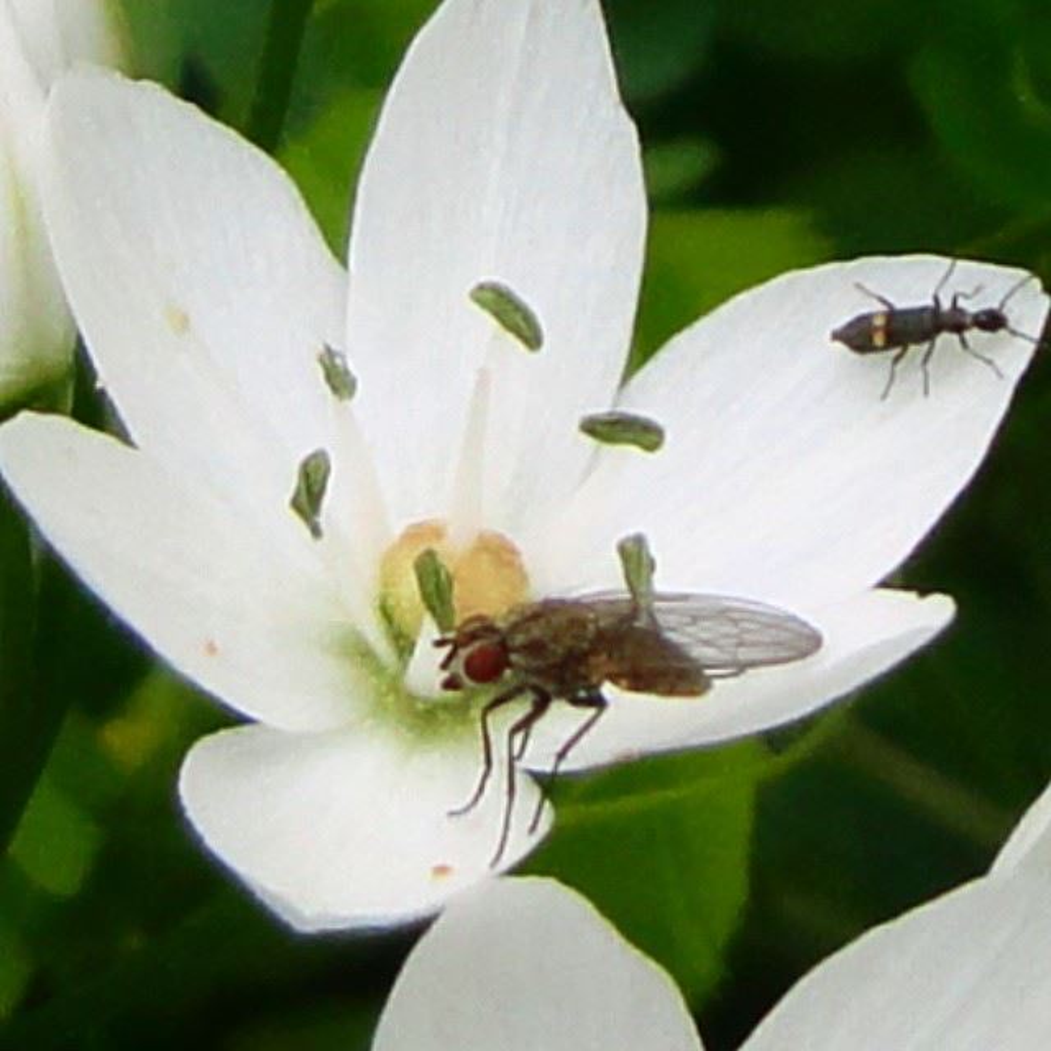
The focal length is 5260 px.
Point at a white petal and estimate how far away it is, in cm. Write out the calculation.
Location: (800, 439)
Endpoints: (544, 572), (1046, 306)
Span in the image = √((1046 - 544)² + (572 - 306)²) = 568 px
Physical span ≈ 1.1 cm
Depth = focal length × physical span / span in the image = 5260 × 1.1 / 568 = 10.2 cm
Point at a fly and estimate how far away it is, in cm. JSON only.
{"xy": [606, 656], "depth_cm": 9.8}
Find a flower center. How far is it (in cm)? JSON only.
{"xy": [467, 567], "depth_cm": 10.4}
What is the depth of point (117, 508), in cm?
9.6
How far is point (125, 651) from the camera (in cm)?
11.2
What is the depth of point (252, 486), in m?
0.102
